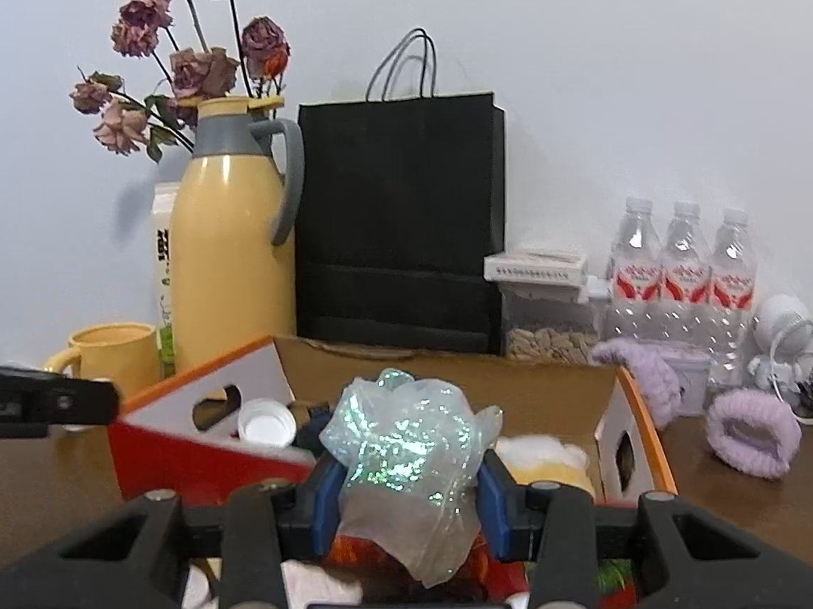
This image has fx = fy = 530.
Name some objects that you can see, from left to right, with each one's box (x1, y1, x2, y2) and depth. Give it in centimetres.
yellow mug: [43, 323, 160, 399]; 44.5 cm
dried rose: [71, 81, 111, 114]; 59.3 cm
dried rose: [94, 99, 148, 155]; 53.3 cm
dried rose: [111, 20, 158, 57]; 53.8 cm
dried rose: [170, 47, 240, 100]; 51.3 cm
yellow thermos jug: [170, 97, 304, 372]; 47.9 cm
dried rose: [241, 16, 291, 79]; 49.8 cm
black paper bag: [296, 51, 505, 353]; 57.5 cm
clear plastic container: [500, 283, 599, 365]; 53.9 cm
clear plastic bottle: [604, 197, 661, 339]; 56.3 cm
clear plastic bottle: [659, 201, 711, 345]; 54.6 cm
purple fluffy wristband: [706, 389, 801, 479]; 36.2 cm
clear plastic bottle: [709, 209, 757, 387]; 53.4 cm

